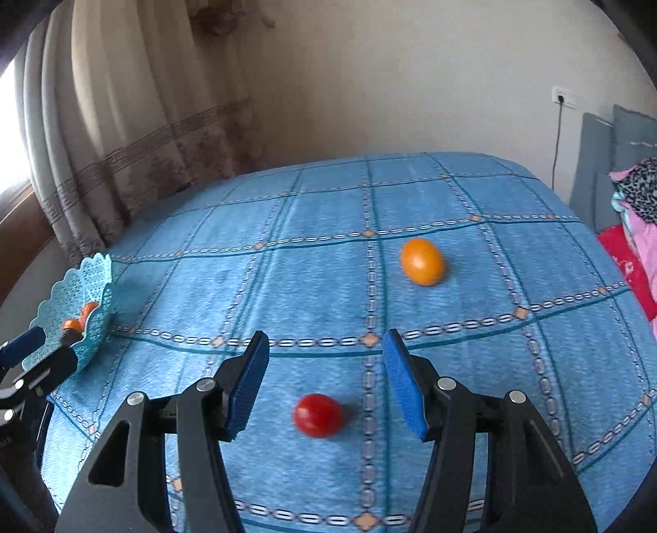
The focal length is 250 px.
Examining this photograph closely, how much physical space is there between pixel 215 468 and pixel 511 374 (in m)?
0.176

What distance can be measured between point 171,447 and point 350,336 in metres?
0.167

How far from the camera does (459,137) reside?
2.949 feet

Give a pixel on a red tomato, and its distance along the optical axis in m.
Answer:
(318, 415), 0.124 m

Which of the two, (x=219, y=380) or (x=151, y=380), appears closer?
(x=219, y=380)

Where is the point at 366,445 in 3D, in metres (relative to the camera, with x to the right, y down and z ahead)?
(0.024, 0.103, 0.123)

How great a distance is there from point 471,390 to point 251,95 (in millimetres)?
1216

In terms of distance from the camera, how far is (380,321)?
0.617ft

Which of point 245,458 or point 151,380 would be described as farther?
point 151,380

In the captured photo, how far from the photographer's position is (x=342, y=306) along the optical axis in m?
0.206

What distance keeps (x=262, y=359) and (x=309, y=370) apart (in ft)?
0.241

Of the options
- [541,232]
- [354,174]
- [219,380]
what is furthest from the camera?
[354,174]

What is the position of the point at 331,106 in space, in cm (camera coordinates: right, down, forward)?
(2.1, -69.1, 90.7)

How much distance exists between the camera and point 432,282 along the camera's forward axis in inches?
7.57

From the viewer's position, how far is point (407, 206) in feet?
0.965

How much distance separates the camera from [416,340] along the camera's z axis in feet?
0.552

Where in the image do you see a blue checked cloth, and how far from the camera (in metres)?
[287, 266], 0.254 metres

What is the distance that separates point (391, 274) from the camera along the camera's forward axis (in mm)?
221

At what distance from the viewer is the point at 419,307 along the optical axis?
0.188 m

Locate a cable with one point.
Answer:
(560,100)

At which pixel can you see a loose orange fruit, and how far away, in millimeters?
(423, 261), 190 millimeters
